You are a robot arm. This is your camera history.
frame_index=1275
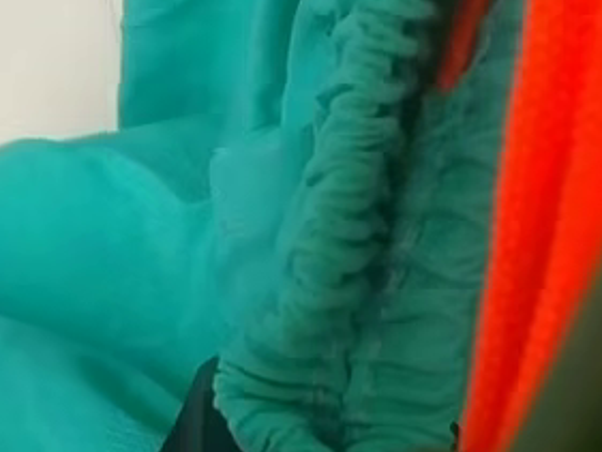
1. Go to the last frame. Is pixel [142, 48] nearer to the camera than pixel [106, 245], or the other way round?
pixel [106, 245]
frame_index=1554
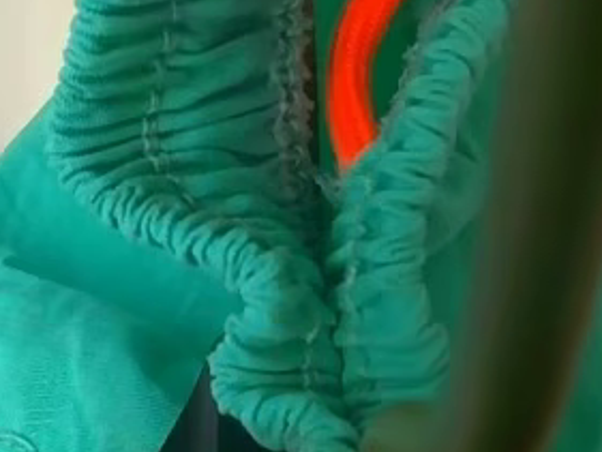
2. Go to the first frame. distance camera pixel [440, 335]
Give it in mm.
67 mm
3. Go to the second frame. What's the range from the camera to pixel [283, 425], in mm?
65 mm
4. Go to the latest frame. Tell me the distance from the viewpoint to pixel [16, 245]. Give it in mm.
135 mm
